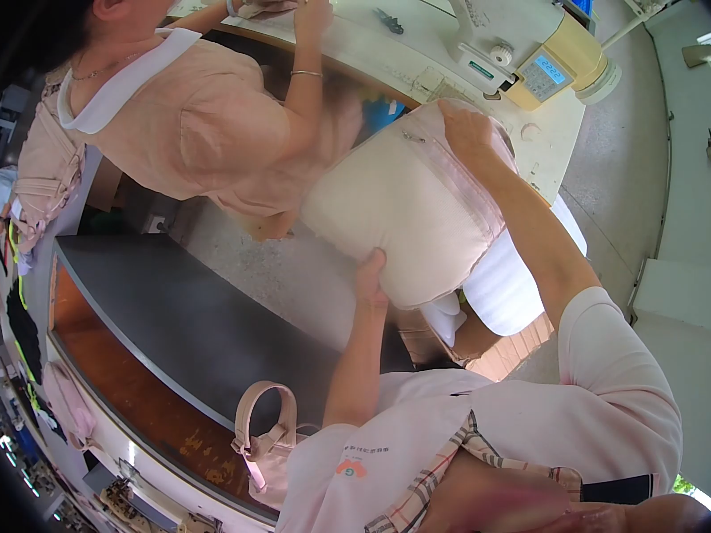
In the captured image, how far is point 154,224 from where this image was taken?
1.042m

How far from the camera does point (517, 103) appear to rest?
41.9cm

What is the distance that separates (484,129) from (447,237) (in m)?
0.178

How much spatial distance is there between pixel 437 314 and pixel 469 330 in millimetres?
210

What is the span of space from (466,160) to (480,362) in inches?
28.72

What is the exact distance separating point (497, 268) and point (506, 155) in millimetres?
266

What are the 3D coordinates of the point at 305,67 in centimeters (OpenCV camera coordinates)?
(-9.5, -34.9, 38.0)

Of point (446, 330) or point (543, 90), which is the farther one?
point (446, 330)

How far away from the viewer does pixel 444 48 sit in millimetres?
410

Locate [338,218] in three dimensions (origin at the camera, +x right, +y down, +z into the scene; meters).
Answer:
(-0.025, -0.068, 0.386)

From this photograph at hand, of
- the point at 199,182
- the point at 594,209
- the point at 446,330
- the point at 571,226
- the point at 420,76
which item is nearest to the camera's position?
the point at 199,182

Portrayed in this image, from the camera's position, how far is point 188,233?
48.75 inches

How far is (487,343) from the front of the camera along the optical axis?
33.17 inches

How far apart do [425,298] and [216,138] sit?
371mm

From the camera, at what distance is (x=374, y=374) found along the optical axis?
0.398m

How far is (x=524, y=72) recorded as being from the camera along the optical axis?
316mm

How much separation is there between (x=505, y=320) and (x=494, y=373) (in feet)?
1.279

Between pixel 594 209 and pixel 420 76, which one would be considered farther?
pixel 594 209

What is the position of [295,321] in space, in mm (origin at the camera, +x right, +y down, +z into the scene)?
(-289, 264, 1281)

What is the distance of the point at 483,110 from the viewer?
1.394ft

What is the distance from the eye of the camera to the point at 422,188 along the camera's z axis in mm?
402

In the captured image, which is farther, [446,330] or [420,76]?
[446,330]

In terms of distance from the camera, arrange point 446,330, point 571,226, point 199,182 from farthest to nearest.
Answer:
point 446,330 > point 571,226 > point 199,182
